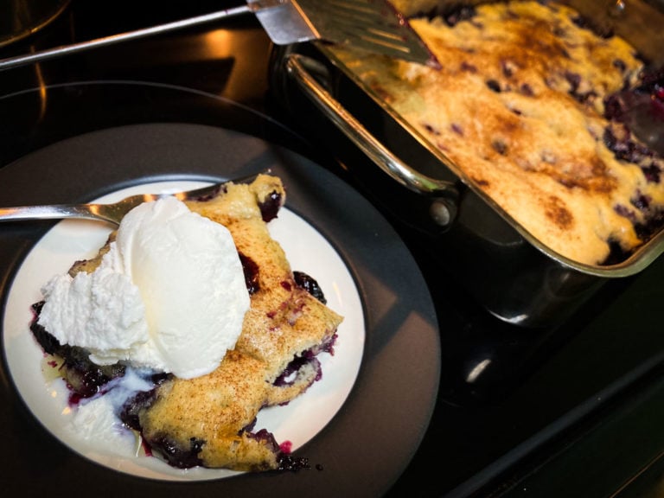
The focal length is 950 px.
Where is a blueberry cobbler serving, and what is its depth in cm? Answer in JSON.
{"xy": [201, 296], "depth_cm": 47.2}
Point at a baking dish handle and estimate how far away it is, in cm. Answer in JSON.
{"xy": [375, 145], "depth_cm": 52.8}
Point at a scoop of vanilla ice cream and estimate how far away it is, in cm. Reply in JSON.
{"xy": [155, 294], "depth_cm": 46.6}
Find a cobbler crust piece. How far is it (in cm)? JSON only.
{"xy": [247, 367], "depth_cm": 49.1}
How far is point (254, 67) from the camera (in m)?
0.71
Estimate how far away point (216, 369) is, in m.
0.48
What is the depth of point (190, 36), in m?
0.71
